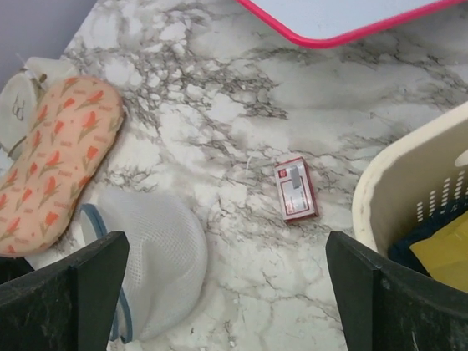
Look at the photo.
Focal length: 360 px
**Question:** To put the fabric near column 75, row 126 where the basket near column 449, row 160 is, should it go right or left in the photo?
**Answer:** right

**Question:** Looking at the fabric near column 75, row 126, would the basket near column 449, row 160 have to come closer to the camera or go farther from it to end up there?
**Answer:** farther

